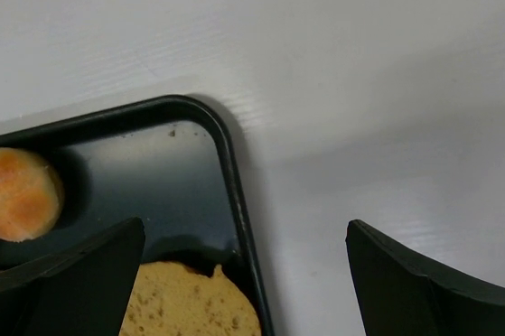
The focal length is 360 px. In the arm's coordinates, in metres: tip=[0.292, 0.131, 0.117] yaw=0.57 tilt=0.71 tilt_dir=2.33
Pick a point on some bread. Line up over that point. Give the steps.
Bread: at (15, 195)
Spot straight below the gripper: (273, 183)
Offset right in the picture ≈ -0.169 m
Offset up in the picture ≈ -0.006 m
Picture right, in the arm's axes = (cos(yaw), sin(yaw)) = (cos(0.57), sin(0.57)) = (0.842, 0.540)
Picture up, in the arm's axes = (-sin(yaw), cos(yaw)) = (-0.540, 0.842)
Move = offset right × picture right + offset up × picture up = -0.169 × (0.842, 0.540) + (-0.006) × (-0.540, 0.842) = (-0.139, -0.096) m
Target = tip + move = (0.292, 0.131) + (-0.139, -0.096) = (0.153, 0.035) m
Distance to move = √((-0.139)² + (-0.096)²) = 0.169 m
Lined up before the move (within 0.02 m)? 0.169 ≥ 0.02, so no
